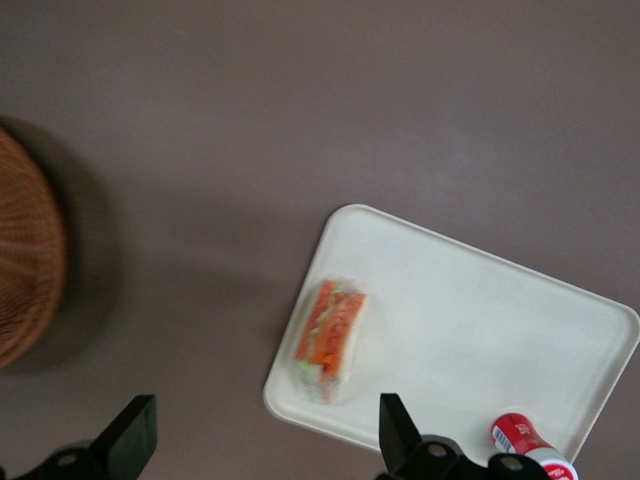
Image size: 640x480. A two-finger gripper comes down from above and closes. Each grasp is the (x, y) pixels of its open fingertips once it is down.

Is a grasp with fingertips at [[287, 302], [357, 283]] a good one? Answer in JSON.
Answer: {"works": false, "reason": "misses"}

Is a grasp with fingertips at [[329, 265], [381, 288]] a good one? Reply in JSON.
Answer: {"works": false, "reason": "misses"}

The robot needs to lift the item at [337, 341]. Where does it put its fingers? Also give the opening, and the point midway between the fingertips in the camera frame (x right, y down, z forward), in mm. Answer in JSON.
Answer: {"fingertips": [[302, 322], [355, 347]], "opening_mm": 58, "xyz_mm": [6, 89, 384]}

